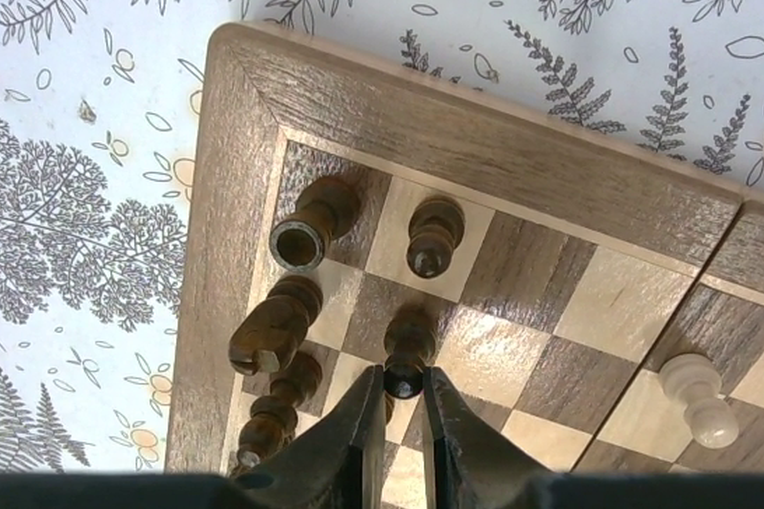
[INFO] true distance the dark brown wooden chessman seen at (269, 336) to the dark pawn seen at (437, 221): 53 mm.
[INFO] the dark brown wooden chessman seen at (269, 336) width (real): 16 mm.
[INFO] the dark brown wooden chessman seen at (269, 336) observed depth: 143 mm.
